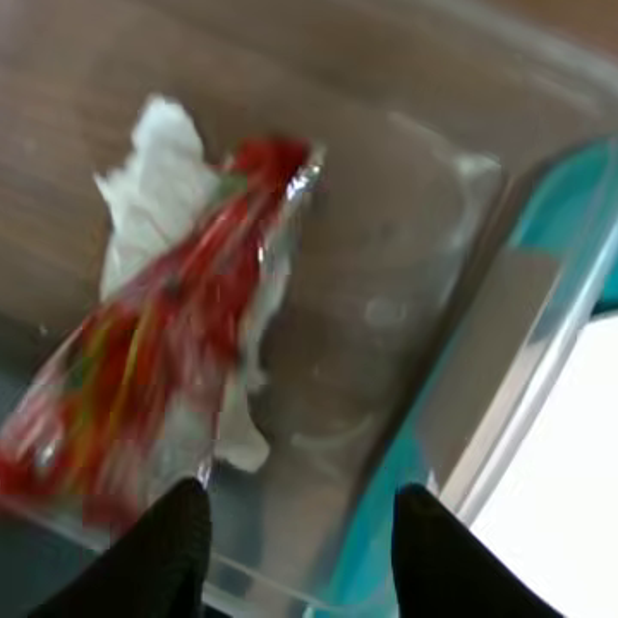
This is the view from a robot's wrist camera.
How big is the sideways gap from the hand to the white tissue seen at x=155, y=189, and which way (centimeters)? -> 5.7 cm to the left, roughly.
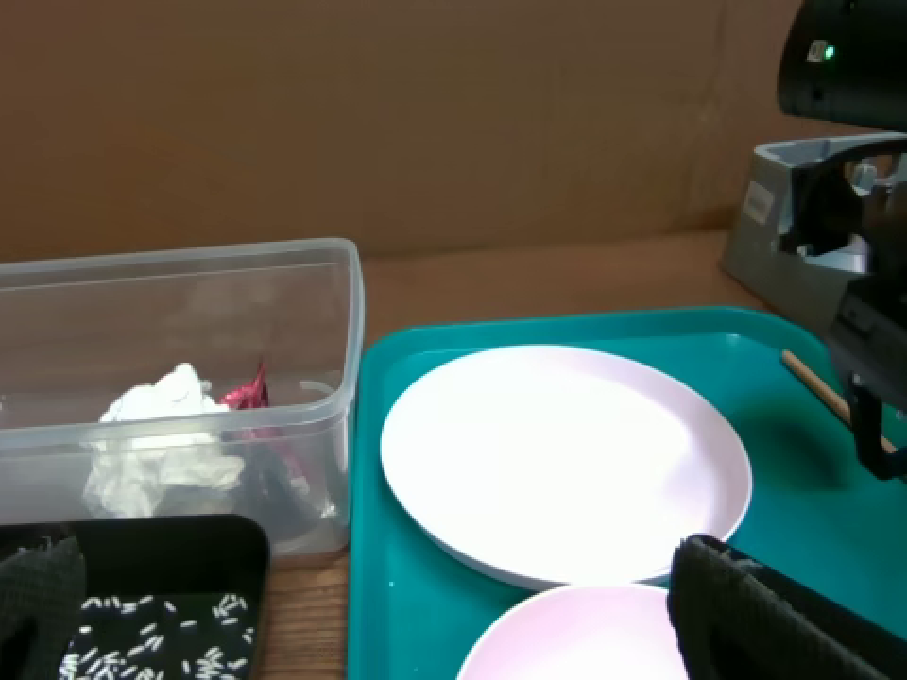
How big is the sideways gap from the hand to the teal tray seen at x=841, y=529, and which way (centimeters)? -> 22.1 cm to the right, roughly.
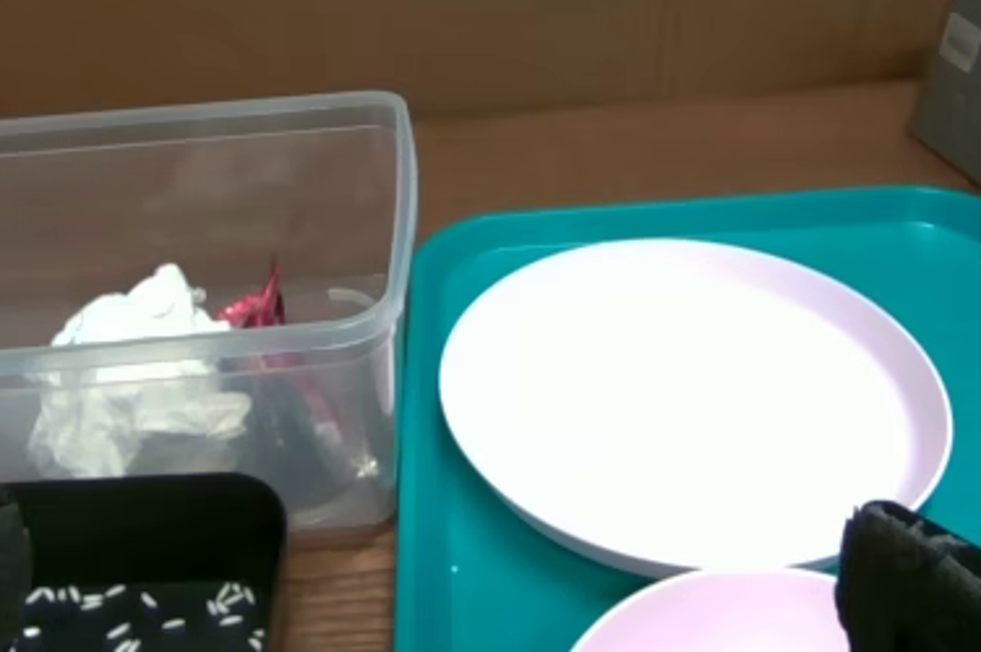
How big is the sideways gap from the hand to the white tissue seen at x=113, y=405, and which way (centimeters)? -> 9.7 cm to the left, roughly.
